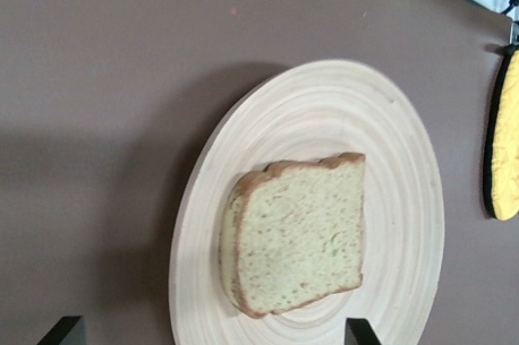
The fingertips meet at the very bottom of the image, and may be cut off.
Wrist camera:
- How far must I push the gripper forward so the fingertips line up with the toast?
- 0.16 metres
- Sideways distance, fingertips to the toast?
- Right 0.05 metres
